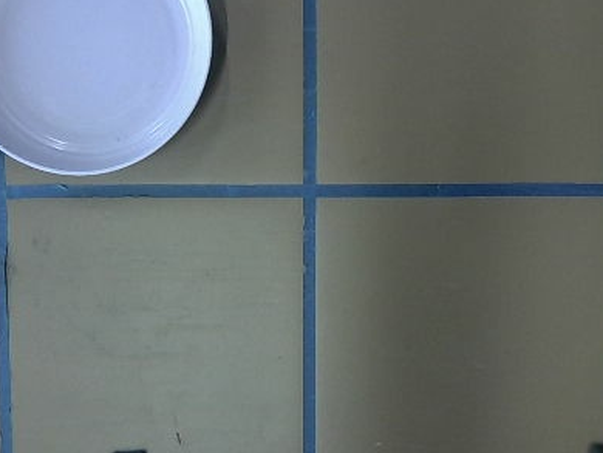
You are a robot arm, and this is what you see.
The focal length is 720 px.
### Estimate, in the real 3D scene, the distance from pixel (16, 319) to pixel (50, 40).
21.8 cm.

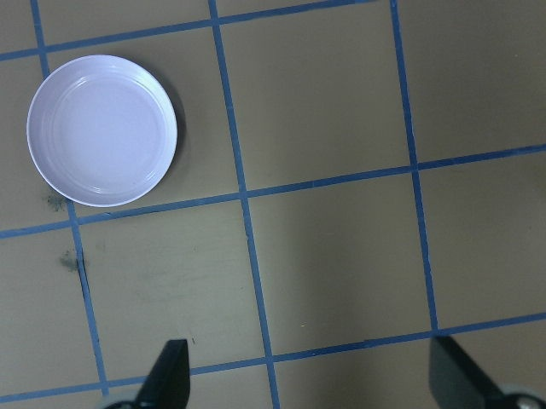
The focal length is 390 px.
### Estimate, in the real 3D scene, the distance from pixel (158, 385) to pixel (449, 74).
55.5 cm.

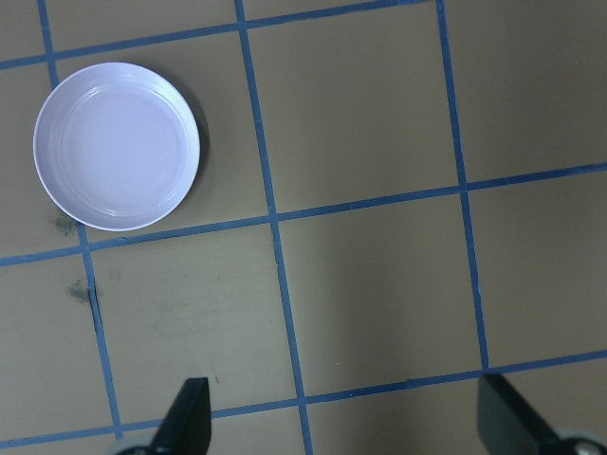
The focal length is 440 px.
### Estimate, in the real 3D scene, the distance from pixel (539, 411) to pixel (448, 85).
43.4 cm.

